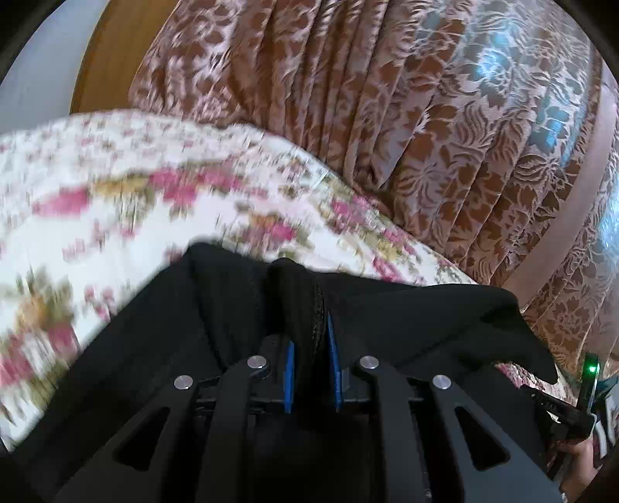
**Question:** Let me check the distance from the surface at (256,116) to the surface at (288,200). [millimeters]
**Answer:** 274 mm.

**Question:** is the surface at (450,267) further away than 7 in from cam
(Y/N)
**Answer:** Y.

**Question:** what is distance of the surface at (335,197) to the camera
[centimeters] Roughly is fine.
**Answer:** 40 cm.

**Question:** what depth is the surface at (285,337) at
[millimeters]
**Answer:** 96 mm.

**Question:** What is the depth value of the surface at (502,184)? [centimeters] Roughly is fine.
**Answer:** 35 cm.

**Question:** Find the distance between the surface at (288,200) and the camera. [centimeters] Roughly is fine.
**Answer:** 31 cm.

